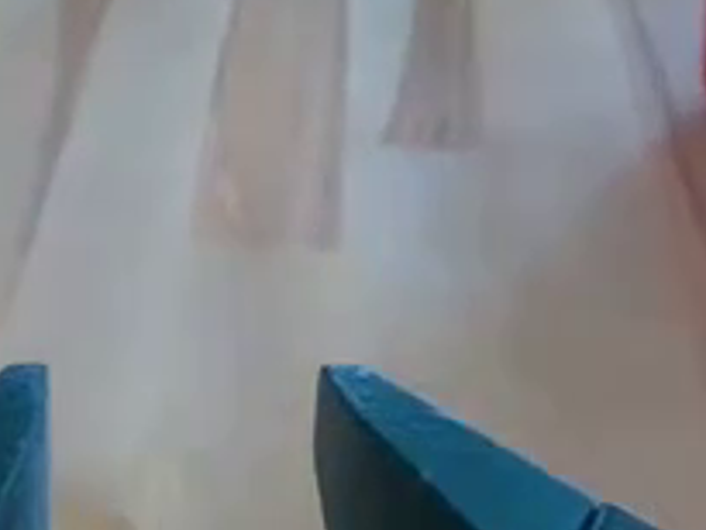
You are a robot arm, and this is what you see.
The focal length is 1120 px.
Q: Quick one: the point at (142, 383) nearer the lens than the point at (363, 49)? Return a boolean.
A: true
Q: Is the point at (680, 376) more than 0.2 meters from where the picture was taken? Return a boolean.
A: true
Q: Checking: how far is the point at (501, 469) from my camera right now? Roughly is fine.
A: 0.09 meters
Q: So how far away from us is the point at (18, 297) in this picture? Roughly is fine.
A: 0.29 meters
Q: How much distance separates the camera from the point at (284, 480)? Roughly is fine.
A: 0.26 meters
Q: Say the depth of the point at (421, 304). Roughly is fine.
A: 0.31 meters
Q: Can you estimate how far the point at (142, 383) is from the point at (680, 376)? Roughly is fine.
A: 0.13 meters
